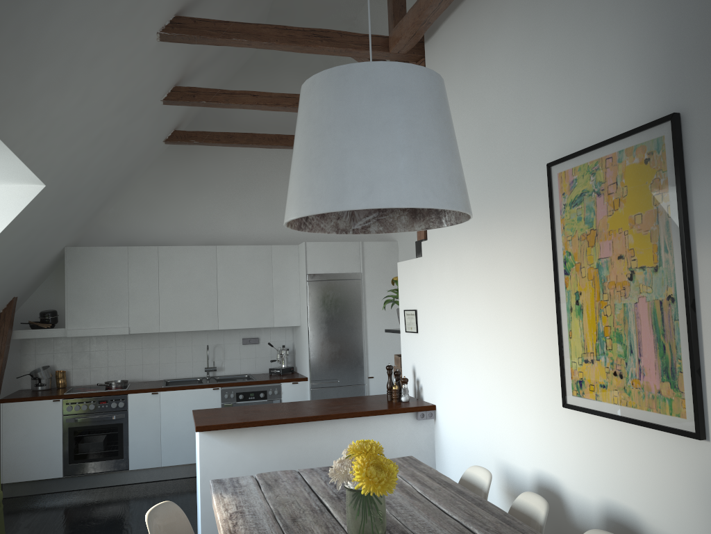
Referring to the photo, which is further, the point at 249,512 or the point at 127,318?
the point at 127,318

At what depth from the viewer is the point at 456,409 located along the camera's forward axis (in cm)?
412

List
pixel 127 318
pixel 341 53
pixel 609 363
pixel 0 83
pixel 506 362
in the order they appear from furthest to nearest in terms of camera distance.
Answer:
pixel 127 318 > pixel 341 53 > pixel 506 362 > pixel 0 83 > pixel 609 363

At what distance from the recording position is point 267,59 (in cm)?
744

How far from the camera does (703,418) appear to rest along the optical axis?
86.1 inches

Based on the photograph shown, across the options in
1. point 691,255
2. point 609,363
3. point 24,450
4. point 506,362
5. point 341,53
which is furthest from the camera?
point 24,450

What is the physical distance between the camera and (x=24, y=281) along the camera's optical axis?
5.84 m

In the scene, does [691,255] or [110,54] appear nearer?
[691,255]

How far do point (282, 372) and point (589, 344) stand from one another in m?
4.62

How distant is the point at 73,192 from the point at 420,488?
12.5 feet

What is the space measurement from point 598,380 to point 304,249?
14.1 ft

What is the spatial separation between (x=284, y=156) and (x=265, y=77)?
98cm

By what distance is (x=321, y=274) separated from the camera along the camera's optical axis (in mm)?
6638

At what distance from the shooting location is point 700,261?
219 centimetres

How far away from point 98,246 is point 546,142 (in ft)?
17.3

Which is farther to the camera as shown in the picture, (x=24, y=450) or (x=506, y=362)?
(x=24, y=450)

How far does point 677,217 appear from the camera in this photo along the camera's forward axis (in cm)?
226

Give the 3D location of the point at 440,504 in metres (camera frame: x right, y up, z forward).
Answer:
(0.37, -1.02, 2.65)

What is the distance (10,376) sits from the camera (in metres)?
6.41

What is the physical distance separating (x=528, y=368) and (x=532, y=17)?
1.82 metres

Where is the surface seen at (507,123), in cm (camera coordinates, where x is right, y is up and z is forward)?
(85, 80, 343)

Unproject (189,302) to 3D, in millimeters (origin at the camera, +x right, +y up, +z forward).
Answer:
(-1764, -379, 6532)

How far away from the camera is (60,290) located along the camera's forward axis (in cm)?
661
